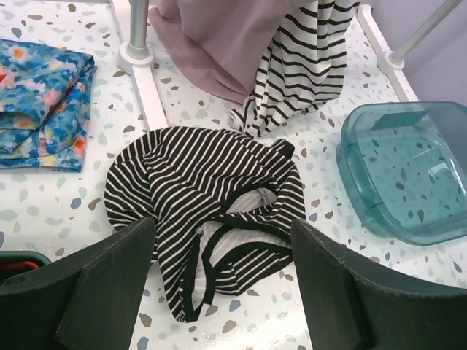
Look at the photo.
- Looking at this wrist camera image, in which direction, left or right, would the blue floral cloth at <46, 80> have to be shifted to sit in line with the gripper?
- Right.
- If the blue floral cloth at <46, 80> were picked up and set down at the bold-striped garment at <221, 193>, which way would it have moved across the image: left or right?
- Right.
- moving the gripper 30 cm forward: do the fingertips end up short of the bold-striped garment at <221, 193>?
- No.
